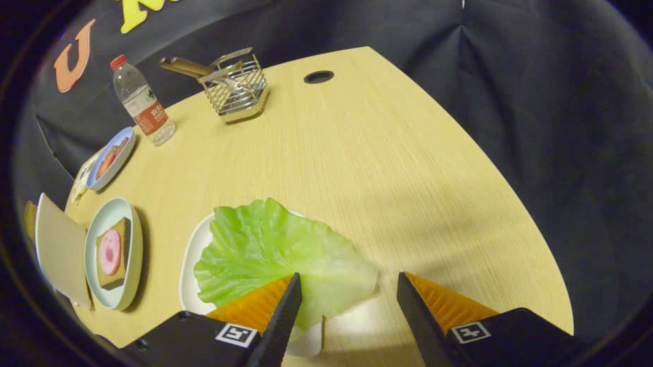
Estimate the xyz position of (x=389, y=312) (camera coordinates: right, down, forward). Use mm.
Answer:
(40, 101, 125)

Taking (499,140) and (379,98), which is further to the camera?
(499,140)

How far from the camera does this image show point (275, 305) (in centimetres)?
10.1

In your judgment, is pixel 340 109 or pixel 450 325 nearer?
pixel 450 325

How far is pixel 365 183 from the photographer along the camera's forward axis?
0.667 feet

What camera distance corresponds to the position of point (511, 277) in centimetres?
10.9

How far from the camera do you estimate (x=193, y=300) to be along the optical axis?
0.465 feet

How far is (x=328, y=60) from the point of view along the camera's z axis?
1.389 ft

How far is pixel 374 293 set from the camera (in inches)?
5.38

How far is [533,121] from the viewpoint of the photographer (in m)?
0.360

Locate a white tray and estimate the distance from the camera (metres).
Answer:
(187, 278), 0.155 metres

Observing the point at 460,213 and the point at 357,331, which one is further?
the point at 460,213

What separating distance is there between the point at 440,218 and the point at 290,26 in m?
0.670

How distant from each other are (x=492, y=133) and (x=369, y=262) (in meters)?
0.646

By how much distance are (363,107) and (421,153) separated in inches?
4.61

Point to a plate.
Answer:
(130, 264)

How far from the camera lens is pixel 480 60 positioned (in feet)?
1.433

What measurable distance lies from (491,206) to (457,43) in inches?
26.66

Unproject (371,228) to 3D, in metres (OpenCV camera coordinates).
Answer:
(0.035, 0.040, 0.172)
